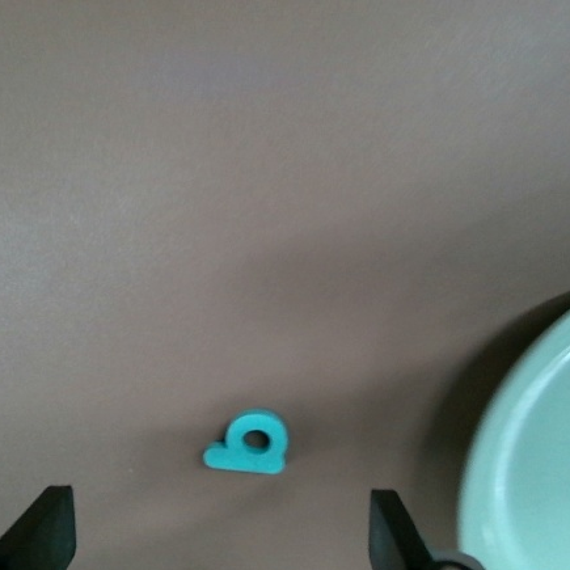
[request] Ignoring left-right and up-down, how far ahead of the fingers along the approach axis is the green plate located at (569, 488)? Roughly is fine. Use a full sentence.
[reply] To be level with the green plate located at (569, 488), the gripper must still advance 0.04 metres.
